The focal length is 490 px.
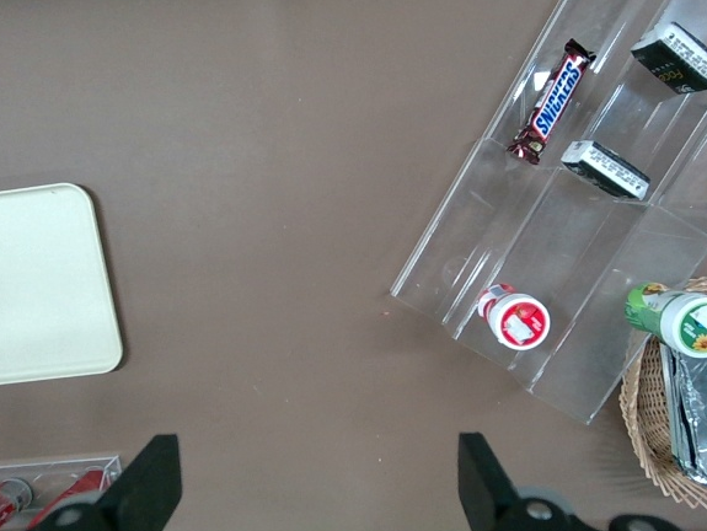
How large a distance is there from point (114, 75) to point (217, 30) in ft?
0.45

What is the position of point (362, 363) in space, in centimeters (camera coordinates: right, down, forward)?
(1.1, 12.9, 64.1)

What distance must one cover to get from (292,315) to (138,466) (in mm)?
521

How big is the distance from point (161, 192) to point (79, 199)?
4.11 inches

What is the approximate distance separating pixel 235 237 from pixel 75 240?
0.21 m

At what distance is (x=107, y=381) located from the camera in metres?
0.66

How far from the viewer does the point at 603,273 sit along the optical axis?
554 millimetres

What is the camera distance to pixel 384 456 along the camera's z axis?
0.66 m

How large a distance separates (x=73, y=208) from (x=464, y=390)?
55.6 cm

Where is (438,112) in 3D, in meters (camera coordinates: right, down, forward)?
(0.103, -0.185, 0.593)

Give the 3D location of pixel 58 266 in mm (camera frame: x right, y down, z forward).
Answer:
(-384, 1, 638)

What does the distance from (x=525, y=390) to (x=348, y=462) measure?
25.6 centimetres

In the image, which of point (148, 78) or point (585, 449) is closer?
point (148, 78)

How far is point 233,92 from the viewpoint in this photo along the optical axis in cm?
59.9

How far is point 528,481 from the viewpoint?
0.66 metres

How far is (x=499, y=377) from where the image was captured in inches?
25.06

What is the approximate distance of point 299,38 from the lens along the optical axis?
0.59 meters

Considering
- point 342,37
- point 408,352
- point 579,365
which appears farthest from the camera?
point 408,352

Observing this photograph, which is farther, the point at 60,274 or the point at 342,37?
the point at 60,274

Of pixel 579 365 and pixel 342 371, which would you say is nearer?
pixel 579 365

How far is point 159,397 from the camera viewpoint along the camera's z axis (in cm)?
66.2

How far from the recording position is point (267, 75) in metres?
0.59

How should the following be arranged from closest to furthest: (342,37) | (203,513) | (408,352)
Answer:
(342,37) < (408,352) < (203,513)
